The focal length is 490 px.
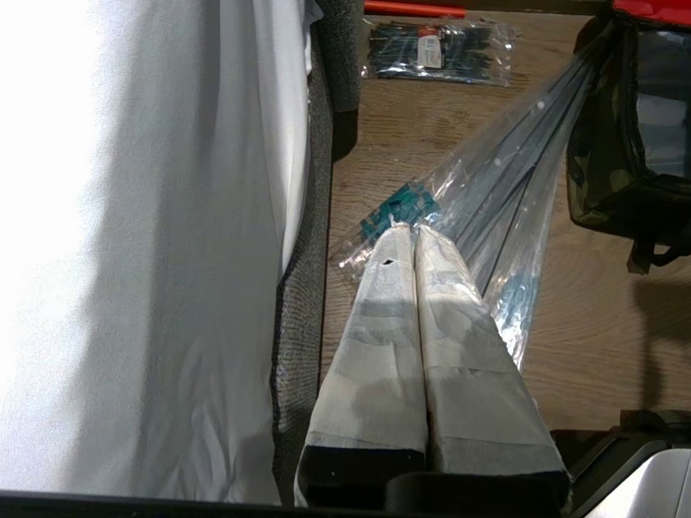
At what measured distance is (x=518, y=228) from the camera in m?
0.661

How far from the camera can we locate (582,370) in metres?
0.641

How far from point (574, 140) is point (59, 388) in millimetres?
723

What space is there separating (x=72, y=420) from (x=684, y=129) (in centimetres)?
64.0

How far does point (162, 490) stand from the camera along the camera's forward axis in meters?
0.166

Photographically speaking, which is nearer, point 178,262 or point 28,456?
point 28,456

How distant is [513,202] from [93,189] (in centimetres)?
60.8

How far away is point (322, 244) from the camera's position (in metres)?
0.533

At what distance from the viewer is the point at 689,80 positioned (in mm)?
542

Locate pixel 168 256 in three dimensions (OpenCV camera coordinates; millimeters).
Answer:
(-59, -1, 165)

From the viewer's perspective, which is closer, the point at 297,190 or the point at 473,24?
the point at 297,190

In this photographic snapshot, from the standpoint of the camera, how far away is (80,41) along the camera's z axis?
138 mm

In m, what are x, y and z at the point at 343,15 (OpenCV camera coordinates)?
(-0.001, -0.204, 0.411)

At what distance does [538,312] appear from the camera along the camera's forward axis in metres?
0.657

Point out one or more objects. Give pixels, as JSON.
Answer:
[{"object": "clear umbrella", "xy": [515, 198]}]

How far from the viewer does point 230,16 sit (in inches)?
8.22

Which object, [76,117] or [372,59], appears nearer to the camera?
[76,117]

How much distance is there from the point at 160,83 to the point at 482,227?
55.0 cm
